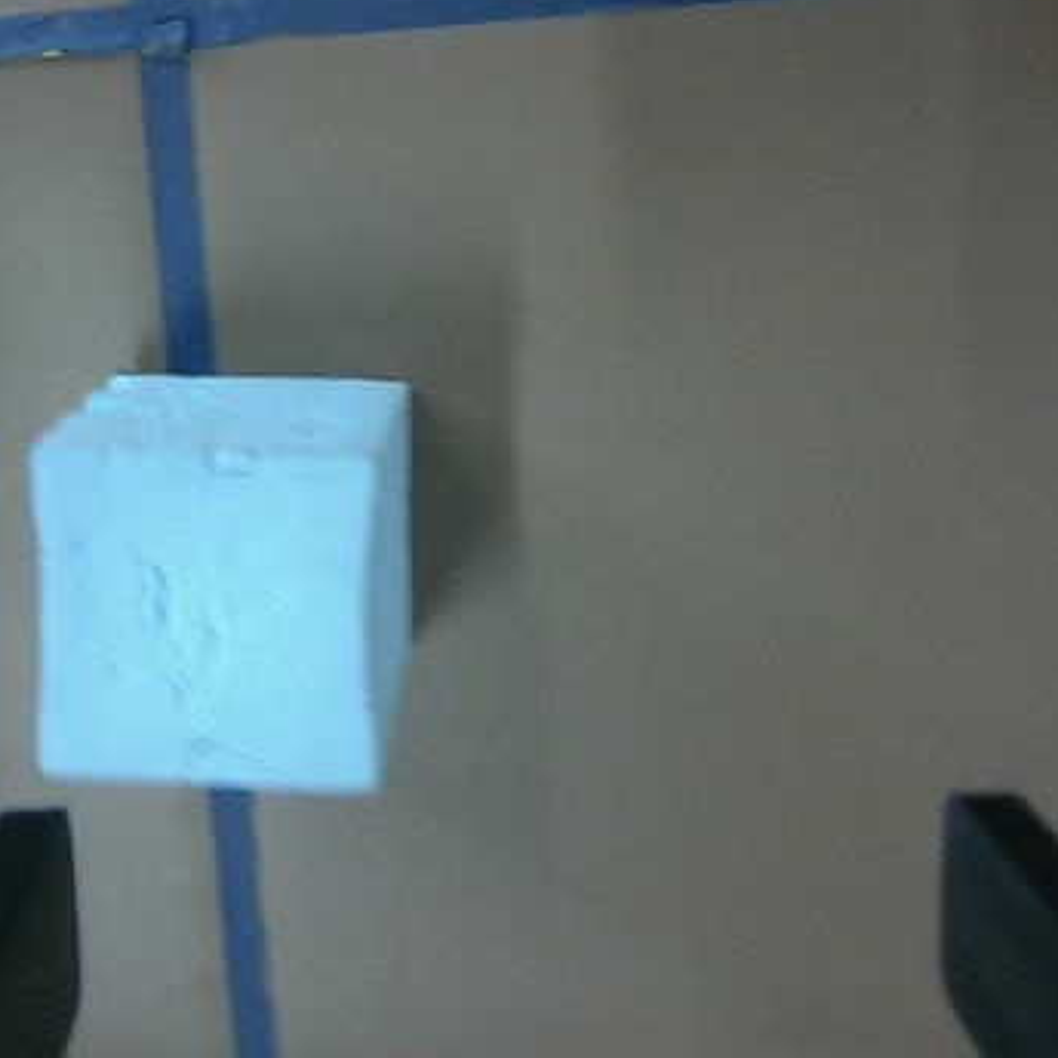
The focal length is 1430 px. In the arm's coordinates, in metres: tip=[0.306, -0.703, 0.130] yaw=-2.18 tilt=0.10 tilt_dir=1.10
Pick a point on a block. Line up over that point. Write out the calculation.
Block: at (219, 518)
Going straight down, the gripper lands at: (515, 523)
Gap right in the image ≈ -0.047 m
Gap up in the image ≈ 0.016 m
Image right, in the arm's axes = (cos(yaw), sin(yaw)) = (cos(-2.18), sin(-2.18)) = (-0.572, -0.820)
Image up, in the arm's axes = (-sin(yaw), cos(yaw)) = (0.820, -0.572)
Move = gap right × image right + gap up × image up = -0.047 × (-0.572, -0.820) + 0.016 × (0.820, -0.572) = (0.040, 0.029) m
Goal = tip + move = (0.306, -0.703) + (0.040, 0.029) = (0.346, -0.674) m
Distance to move = √(0.040² + 0.029²) = 0.049 m
Lined up to begin with (within 0.02 m)? 0.049 ≥ 0.02, so no
